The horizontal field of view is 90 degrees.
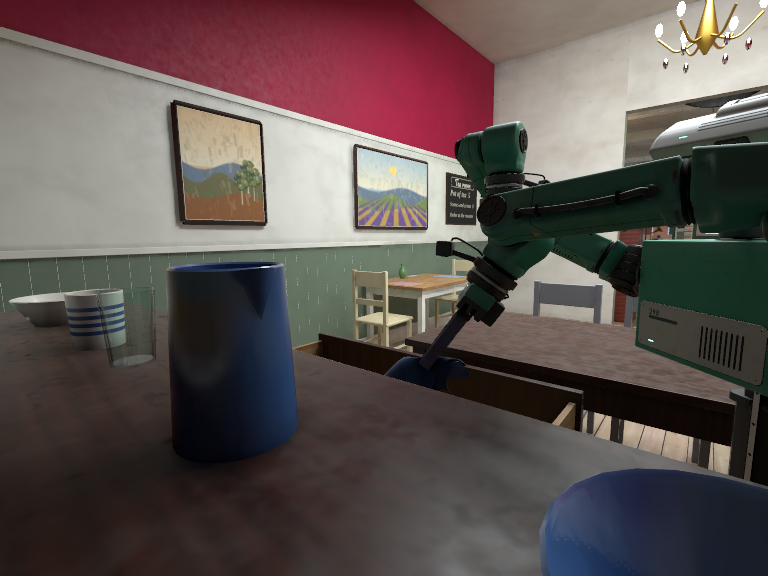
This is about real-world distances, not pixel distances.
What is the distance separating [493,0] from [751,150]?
492.0 cm

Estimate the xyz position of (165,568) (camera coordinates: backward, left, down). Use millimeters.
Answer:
(-218, 125, 160)

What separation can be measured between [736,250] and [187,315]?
715mm

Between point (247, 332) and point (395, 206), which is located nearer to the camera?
point (247, 332)

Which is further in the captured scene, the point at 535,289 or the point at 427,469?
the point at 535,289

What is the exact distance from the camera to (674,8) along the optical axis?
4.320m

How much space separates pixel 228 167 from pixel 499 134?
243.3 cm

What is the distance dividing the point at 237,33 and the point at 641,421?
3201mm

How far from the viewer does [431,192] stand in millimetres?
4660

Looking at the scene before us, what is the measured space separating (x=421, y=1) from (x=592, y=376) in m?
4.484

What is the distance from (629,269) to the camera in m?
0.786

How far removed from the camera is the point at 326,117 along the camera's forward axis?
10.911 feet

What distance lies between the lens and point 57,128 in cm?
197.7

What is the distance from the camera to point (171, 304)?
1.048ft

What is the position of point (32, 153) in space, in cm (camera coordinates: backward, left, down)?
(-191.2, 175.8, -67.3)

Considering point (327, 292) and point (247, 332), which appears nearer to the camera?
point (247, 332)

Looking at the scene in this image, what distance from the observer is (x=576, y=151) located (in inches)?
201.32

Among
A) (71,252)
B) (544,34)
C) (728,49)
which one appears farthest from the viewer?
(544,34)

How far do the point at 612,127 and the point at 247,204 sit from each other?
4605 millimetres

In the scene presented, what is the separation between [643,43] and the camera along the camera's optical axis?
4533 mm

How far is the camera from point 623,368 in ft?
4.092

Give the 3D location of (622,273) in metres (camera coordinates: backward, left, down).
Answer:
(-0.792, -0.494, -0.030)

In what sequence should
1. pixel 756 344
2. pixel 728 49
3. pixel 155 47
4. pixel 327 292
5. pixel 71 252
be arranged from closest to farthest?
pixel 756 344 → pixel 71 252 → pixel 155 47 → pixel 327 292 → pixel 728 49
